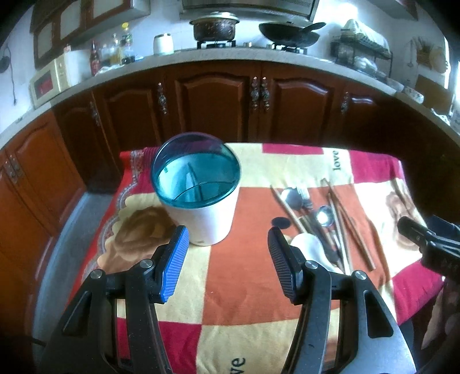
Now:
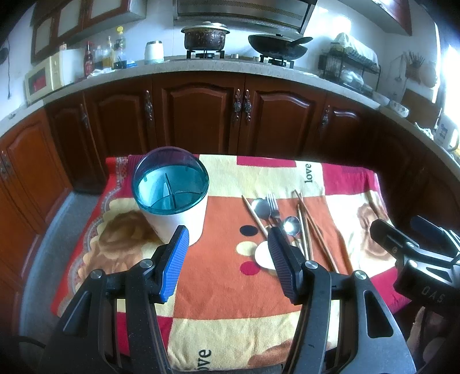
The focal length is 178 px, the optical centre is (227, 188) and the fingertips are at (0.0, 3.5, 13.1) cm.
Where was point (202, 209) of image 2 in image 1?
[234, 200]
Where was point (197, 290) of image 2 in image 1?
[228, 291]
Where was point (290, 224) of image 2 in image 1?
[324, 214]
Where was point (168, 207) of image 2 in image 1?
[193, 199]
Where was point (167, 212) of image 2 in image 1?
[194, 205]
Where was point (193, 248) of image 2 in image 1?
[222, 244]
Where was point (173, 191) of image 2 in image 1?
[199, 182]
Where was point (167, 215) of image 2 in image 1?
[195, 208]
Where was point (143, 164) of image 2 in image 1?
[163, 153]
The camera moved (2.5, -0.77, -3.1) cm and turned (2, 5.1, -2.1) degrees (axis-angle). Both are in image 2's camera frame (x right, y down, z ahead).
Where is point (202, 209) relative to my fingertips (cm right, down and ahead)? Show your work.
In image 1: (234, 200)
Lens distortion: small
With the camera's turn undone = (234, 200) rotated by (-2, -5.1, 2.1) degrees = (218, 206)
Parallax in x = 218 - 202 = 16 px
Pixels from centre = 218 - 227 = -9 px
Depth = (focal length * move right - pixels from centre * move ahead) / parallax = (178 * 2.5 - (-9) * (-3.1)) / 16 = (445 - 27.9) / 16 = 417.1 / 16 = 26.1 cm
Right of the camera = (x - centre x) * depth / focal length = (202 - 227) * 26.1 / 178 = -3.7 cm
Down from the camera = (y - centre y) * depth / focal length = (209 - 188) * 26.1 / 178 = 3.1 cm
From the fingertips = (right, down, depth) - fingertips = (-3.7, 3.1, 26.1) - (0.0, 3.5, 13.1) = (-3.7, -0.4, 13.0) cm
Between the fingers? no
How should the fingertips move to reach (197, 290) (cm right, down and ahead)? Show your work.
In image 1: (228, 291)
Lens distortion: too large to triangulate
Depth ~ 24.7 cm
Right of the camera ~ -4.7 cm
Down from the camera ~ 16.2 cm
From the fingertips = (right, down, depth) - fingertips = (-4.7, 16.2, 24.7) - (0.0, 3.5, 13.1) = (-4.7, 12.7, 11.6) cm
Between the fingers? no
